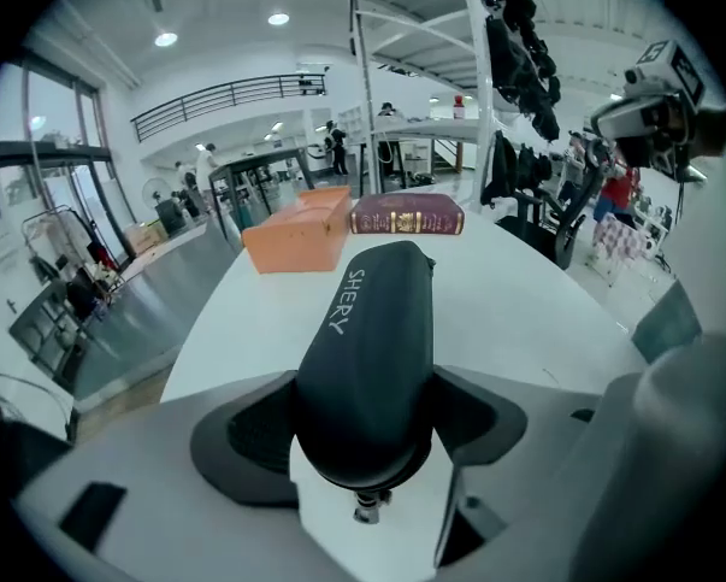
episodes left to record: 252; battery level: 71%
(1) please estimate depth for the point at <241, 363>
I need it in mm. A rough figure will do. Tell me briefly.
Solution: 165 mm.
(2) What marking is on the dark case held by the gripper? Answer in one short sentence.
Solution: It has the word "SHERY" on it in light letters.
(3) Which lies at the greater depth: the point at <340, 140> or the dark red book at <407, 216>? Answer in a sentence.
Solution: The point at <340, 140> is deeper.
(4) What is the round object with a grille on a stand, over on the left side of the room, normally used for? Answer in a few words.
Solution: Blowing air to cool people
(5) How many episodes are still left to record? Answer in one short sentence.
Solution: There are 252 episodes left to record.
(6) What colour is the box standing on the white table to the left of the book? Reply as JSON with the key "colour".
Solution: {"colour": "orange"}
